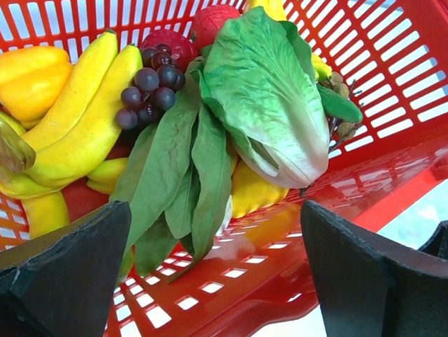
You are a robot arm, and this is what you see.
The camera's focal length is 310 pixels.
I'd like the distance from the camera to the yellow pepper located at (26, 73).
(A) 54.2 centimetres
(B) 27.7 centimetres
B
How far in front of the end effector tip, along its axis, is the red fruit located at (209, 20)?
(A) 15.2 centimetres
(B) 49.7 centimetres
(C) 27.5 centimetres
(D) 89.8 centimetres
C
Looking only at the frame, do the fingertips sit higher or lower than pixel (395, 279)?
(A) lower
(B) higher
B
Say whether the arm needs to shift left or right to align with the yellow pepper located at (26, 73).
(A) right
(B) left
B
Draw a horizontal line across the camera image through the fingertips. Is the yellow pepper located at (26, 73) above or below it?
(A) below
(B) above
B
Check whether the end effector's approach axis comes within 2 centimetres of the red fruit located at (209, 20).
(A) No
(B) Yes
A
